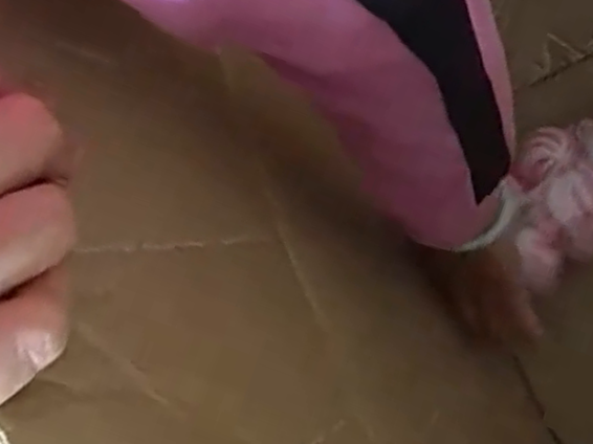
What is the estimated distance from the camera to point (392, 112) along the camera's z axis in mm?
294

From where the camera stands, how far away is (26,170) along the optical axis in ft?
0.576

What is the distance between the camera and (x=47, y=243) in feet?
0.553

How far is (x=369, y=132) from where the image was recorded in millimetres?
318

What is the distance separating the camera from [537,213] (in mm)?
562

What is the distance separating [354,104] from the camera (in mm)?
291

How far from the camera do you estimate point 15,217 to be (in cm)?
16.8

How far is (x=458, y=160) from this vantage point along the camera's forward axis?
13.24 inches
